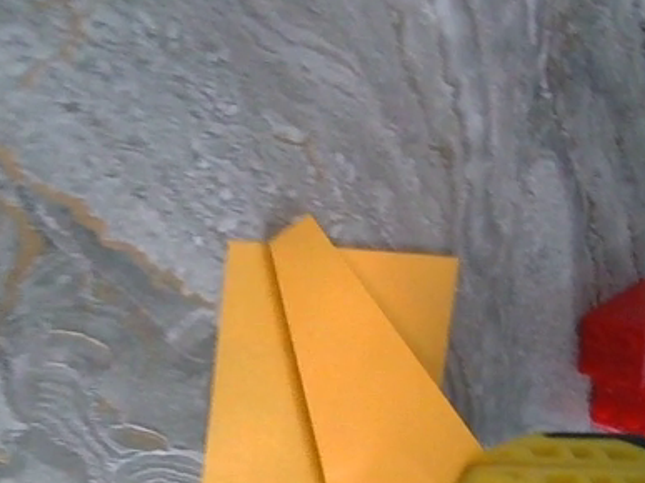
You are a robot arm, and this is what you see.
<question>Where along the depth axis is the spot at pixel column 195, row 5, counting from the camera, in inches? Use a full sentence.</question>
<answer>The camera's distance to the spot at pixel column 195, row 5 comes out to 5.9in.</answer>
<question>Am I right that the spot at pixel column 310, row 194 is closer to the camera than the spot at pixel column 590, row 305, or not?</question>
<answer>yep</answer>
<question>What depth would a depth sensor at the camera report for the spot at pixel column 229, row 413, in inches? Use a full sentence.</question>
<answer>From the lens, the spot at pixel column 229, row 413 is about 6.7in away.</answer>
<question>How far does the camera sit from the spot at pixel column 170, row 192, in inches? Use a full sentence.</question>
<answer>The spot at pixel column 170, row 192 appears at a camera distance of 6.0in.</answer>
